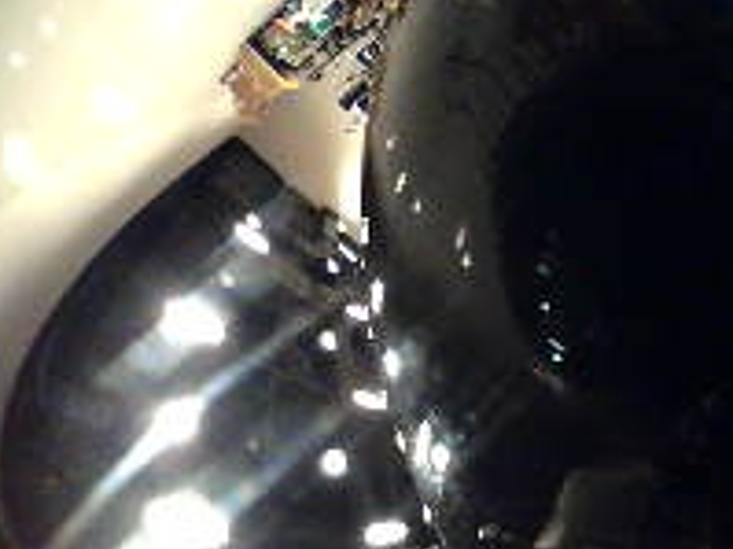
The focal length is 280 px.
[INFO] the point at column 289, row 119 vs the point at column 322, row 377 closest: The point at column 322, row 377.
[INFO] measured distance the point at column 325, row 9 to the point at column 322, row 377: 4.07m.
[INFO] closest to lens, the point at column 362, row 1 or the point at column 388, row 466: The point at column 362, row 1.
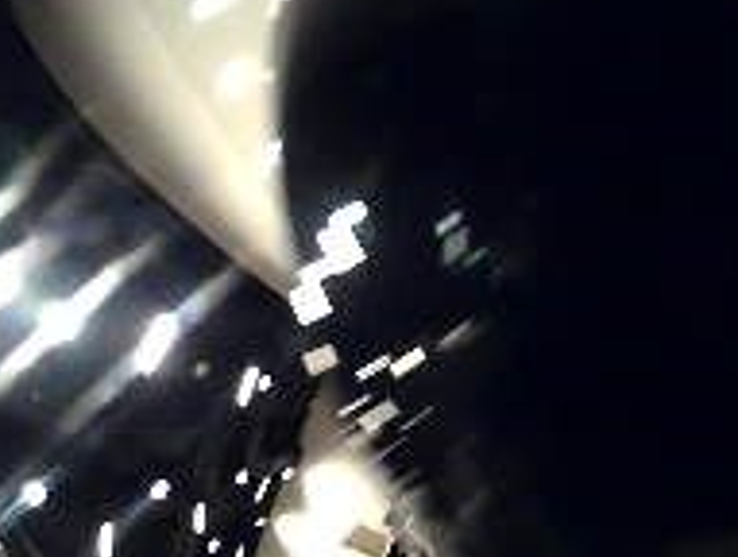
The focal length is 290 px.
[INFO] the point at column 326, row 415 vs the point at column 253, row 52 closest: The point at column 253, row 52.
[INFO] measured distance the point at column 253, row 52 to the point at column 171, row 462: 4.45m.
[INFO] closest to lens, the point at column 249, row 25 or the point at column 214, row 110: The point at column 249, row 25.
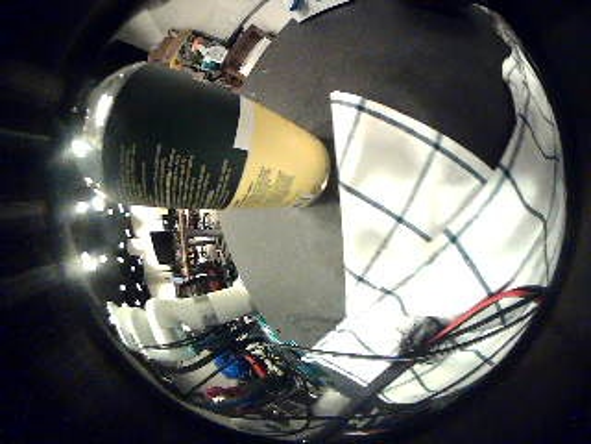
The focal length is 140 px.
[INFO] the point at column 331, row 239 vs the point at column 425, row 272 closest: The point at column 425, row 272.
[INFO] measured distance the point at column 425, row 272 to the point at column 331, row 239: 0.08m.
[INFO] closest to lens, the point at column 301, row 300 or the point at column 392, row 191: The point at column 392, row 191.
